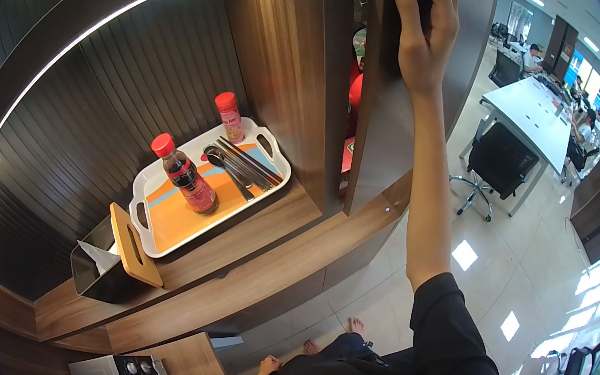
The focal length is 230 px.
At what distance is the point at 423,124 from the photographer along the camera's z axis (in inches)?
8.29

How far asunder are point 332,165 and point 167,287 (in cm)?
39.0

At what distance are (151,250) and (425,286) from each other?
1.638ft

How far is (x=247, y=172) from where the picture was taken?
1.668ft

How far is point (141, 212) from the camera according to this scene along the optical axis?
44.7 cm

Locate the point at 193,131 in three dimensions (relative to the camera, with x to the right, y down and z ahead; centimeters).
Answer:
(-28.7, -15.1, 56.4)

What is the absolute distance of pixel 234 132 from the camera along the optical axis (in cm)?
53.5

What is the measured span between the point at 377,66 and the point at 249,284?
0.788m

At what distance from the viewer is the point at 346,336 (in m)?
0.915

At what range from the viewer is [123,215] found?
0.385 metres

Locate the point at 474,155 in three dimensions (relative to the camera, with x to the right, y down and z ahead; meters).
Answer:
(1.339, -0.245, 1.392)

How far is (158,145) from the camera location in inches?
11.50

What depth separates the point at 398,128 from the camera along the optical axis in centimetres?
29.4

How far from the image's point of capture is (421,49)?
0.462ft

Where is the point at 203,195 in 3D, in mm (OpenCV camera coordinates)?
(-180, 16, 406)
